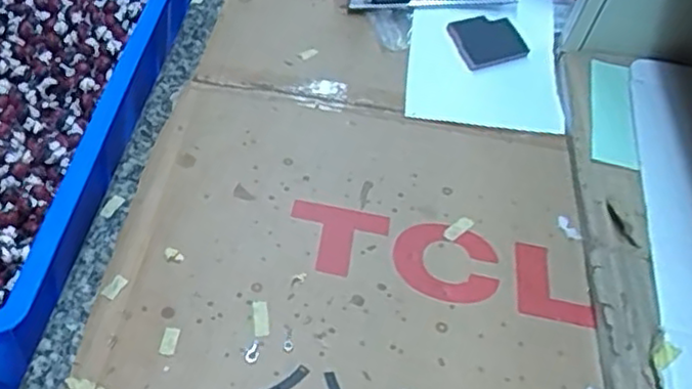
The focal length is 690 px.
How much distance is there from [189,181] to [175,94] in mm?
94

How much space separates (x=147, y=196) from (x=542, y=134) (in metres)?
0.27

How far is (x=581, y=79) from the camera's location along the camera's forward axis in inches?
21.22

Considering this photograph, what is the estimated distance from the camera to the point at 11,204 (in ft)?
2.11

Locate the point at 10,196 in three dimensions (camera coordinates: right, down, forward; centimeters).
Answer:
(-34.3, 0.0, 64.8)

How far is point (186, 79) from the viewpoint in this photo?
0.49 m

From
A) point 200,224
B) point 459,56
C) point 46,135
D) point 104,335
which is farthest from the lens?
point 46,135

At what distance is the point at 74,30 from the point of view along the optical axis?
2.802ft

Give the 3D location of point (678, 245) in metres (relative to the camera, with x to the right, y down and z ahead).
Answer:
(0.178, 0.029, 0.428)

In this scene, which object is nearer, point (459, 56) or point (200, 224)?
point (200, 224)

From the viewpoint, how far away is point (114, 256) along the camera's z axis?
376 mm

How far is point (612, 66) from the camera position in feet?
1.75

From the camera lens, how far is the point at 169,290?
14.28 inches

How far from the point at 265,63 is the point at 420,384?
0.873 ft

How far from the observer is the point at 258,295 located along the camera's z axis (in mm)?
370

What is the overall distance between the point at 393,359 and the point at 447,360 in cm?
2.7

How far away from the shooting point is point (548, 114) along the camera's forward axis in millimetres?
512

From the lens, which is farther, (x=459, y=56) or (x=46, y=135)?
(x=46, y=135)

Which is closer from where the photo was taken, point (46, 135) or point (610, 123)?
point (610, 123)

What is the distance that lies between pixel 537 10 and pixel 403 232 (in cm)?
25.2

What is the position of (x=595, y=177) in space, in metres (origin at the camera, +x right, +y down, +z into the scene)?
(0.144, -0.009, 0.457)

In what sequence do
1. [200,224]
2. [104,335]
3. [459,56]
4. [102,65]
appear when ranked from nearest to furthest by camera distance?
1. [104,335]
2. [200,224]
3. [459,56]
4. [102,65]

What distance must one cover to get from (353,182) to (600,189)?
0.14 metres
